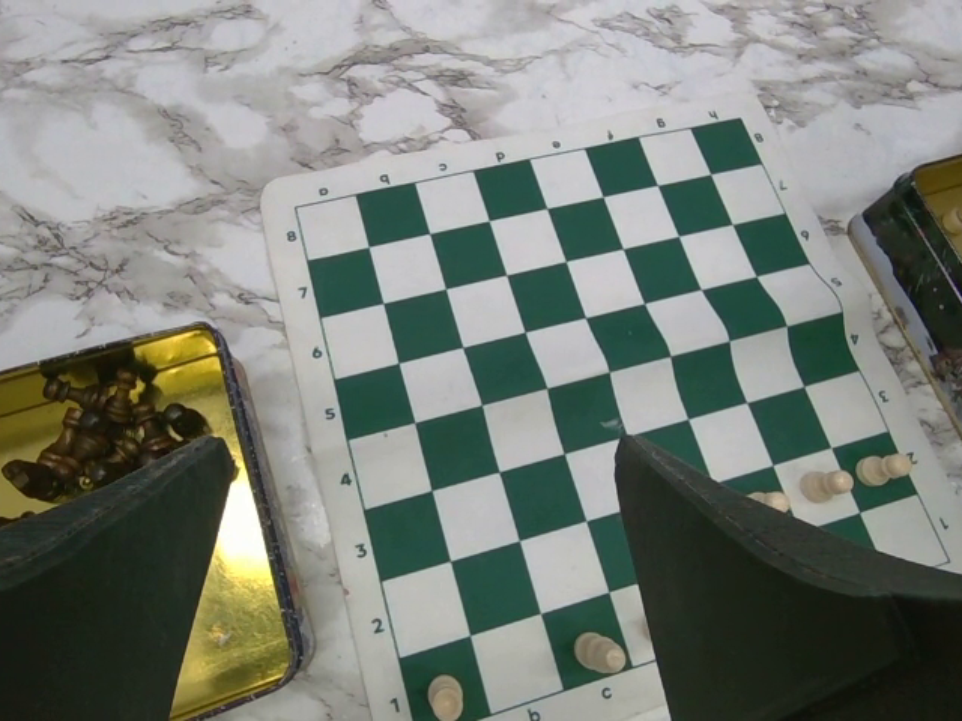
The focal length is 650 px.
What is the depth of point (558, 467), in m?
0.349
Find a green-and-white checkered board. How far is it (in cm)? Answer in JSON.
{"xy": [559, 289], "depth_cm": 38.2}
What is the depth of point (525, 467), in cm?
34.8
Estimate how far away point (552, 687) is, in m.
0.316
